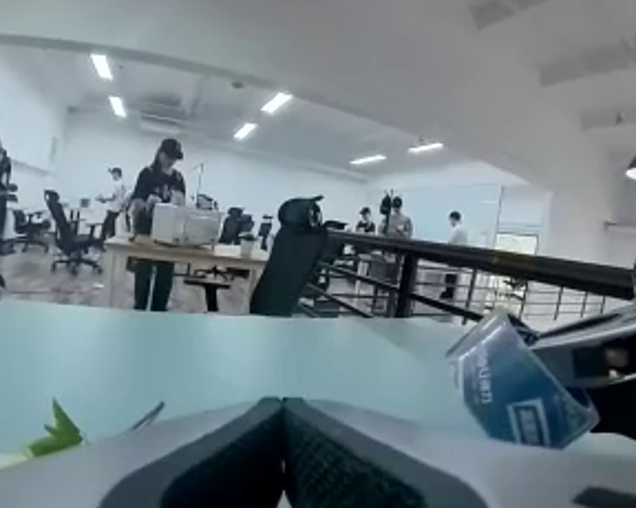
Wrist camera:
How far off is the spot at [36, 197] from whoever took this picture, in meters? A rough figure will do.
4.0
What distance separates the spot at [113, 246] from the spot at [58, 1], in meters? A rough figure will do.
2.0
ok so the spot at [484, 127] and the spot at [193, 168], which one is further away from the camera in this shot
spot at [193, 168]
